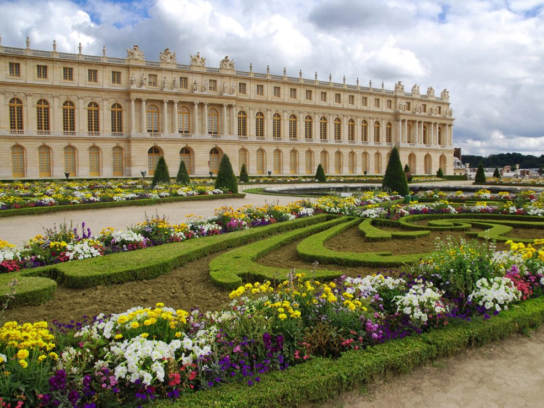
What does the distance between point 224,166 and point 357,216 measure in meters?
10.9

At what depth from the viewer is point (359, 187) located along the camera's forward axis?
28.0 metres

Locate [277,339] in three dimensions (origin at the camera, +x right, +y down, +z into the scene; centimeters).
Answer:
(5, 124, 366)

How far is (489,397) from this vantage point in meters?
3.38

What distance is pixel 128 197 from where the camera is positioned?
55.8 ft

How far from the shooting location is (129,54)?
132 feet

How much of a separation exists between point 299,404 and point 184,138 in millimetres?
40660

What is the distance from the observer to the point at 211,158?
44.2m

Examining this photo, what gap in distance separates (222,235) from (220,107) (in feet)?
121

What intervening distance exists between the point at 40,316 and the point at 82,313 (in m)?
0.47

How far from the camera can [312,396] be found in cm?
331

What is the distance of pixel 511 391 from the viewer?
345 cm

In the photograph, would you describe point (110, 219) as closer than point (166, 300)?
No

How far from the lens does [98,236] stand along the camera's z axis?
25.7ft

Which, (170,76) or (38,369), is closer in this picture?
(38,369)

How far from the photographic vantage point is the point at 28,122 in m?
37.0

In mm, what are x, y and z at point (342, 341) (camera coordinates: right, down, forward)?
(679, 1316, 3844)

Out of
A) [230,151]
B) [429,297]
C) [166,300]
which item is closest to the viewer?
[429,297]

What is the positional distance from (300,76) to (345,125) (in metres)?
8.68

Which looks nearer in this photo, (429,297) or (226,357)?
(226,357)

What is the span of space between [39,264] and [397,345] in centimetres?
575

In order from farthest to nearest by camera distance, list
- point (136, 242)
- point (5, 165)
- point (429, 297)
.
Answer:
1. point (5, 165)
2. point (136, 242)
3. point (429, 297)

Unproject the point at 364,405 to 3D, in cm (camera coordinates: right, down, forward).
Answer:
(76, 166, 329)
